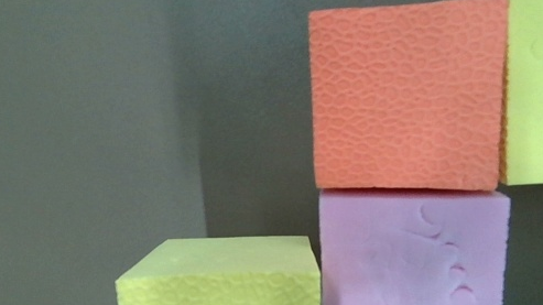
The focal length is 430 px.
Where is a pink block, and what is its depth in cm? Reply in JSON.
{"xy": [413, 261], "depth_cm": 15.0}
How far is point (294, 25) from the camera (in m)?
0.198
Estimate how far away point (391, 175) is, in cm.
14.4
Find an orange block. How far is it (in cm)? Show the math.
Location: (408, 75)
Endpoints: (313, 93), (502, 93)
Apparent size = 502 - 313 = 189 px
Physical size ≈ 5.9 cm
Depth = focal length · physical size / apparent size = 430 · 5.9 / 189 = 13.4 cm
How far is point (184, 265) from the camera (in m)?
0.131
